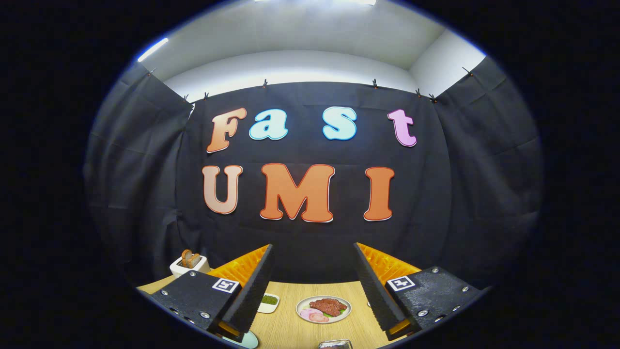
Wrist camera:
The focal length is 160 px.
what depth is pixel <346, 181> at 30.6 inches.
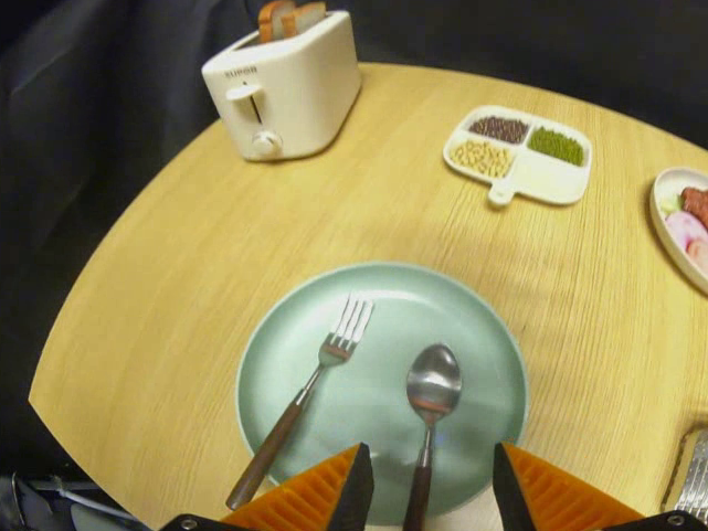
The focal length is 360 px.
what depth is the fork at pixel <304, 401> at 9.6 inches.
